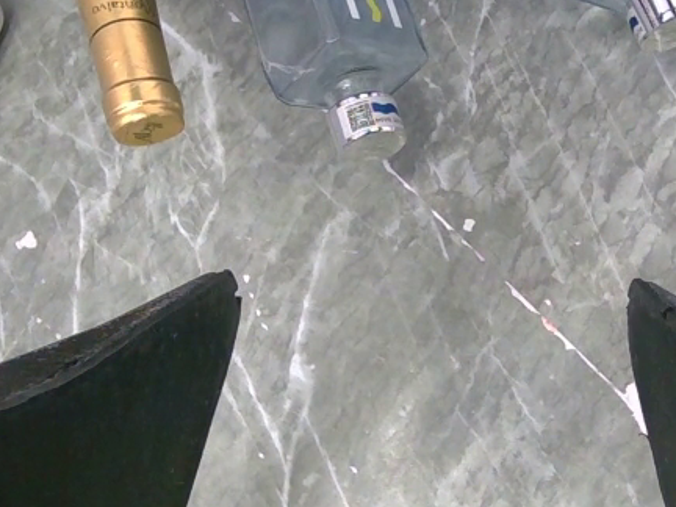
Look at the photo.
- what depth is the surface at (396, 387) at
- Roughly 362 mm from the viewpoint.
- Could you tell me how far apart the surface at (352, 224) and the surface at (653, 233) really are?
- The distance is about 167 mm.
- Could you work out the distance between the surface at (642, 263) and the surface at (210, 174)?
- Somewhere around 252 mm.
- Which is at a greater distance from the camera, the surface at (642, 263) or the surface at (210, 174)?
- The surface at (210, 174) is further away.
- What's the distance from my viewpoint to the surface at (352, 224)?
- 387 mm or so.
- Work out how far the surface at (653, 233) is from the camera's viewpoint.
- That's 344 mm.
